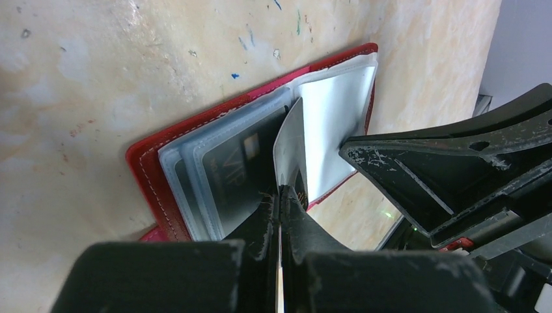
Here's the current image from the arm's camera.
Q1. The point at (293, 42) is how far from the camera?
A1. Roughly 14.2 cm from the viewpoint.

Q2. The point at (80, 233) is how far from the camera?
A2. Roughly 10.4 cm from the viewpoint.

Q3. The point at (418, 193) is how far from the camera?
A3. Roughly 18.4 cm from the viewpoint.

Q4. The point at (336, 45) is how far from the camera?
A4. Roughly 16.5 cm from the viewpoint.

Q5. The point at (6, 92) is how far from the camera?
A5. Roughly 7.7 cm from the viewpoint.

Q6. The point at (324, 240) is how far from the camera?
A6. Roughly 8.0 cm from the viewpoint.

